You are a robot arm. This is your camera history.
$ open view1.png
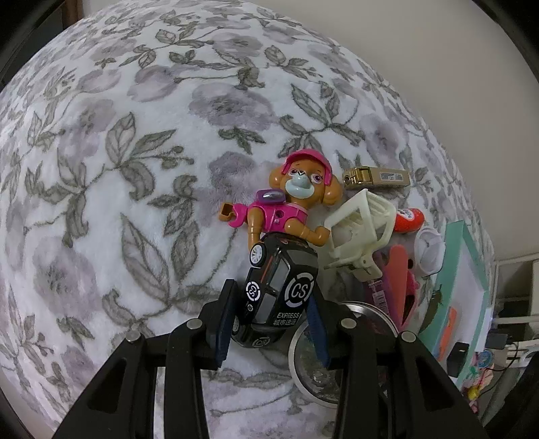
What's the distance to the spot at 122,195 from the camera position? About 11.3 cm.
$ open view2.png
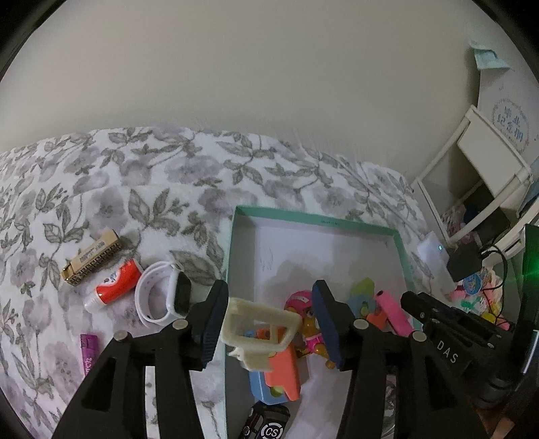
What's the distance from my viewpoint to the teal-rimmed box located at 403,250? About 24.2 cm.
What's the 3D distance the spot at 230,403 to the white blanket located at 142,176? About 28.2 cm.
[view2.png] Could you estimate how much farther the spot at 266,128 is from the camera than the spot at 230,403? About 20.6 cm.
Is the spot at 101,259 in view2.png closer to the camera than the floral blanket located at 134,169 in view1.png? No.
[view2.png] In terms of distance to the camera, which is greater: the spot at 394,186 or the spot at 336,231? The spot at 394,186.
